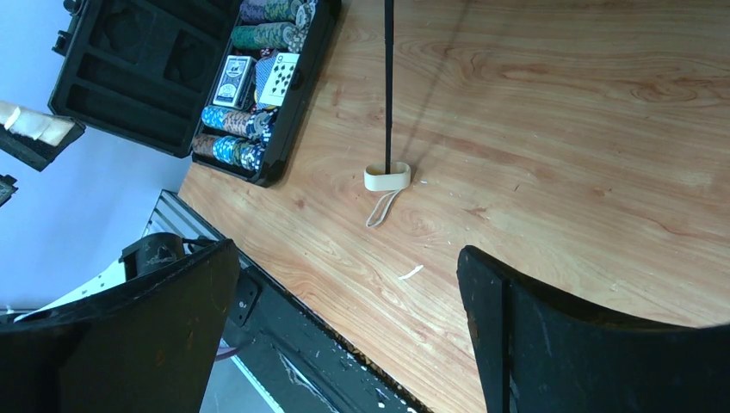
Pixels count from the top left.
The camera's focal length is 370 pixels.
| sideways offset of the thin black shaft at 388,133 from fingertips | right by 4cm |
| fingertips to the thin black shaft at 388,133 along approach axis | 28cm |
